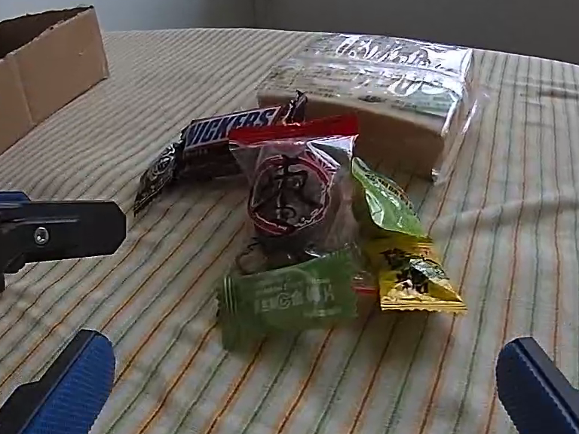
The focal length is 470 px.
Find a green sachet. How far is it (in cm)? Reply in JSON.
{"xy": [314, 292], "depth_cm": 14.3}
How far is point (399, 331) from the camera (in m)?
0.14
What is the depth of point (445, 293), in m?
0.14
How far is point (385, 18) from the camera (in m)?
0.76
